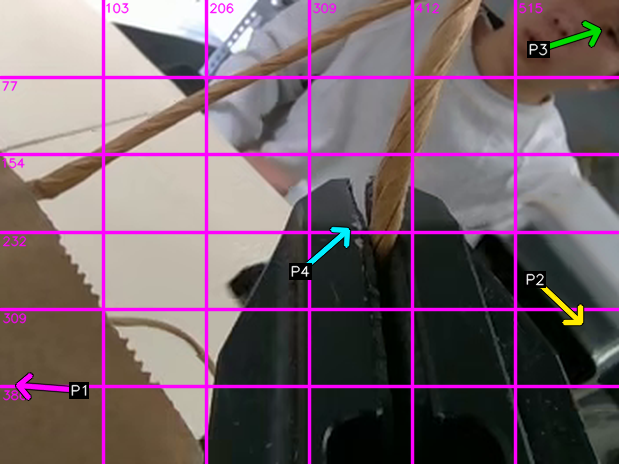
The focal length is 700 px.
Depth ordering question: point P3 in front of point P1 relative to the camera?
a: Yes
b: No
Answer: b
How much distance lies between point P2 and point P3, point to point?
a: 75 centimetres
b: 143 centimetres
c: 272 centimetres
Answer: a
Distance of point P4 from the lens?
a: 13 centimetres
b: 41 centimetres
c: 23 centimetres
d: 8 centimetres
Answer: d
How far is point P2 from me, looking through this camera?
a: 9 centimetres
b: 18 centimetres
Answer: b
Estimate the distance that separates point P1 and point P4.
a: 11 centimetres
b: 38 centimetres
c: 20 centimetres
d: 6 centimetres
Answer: d
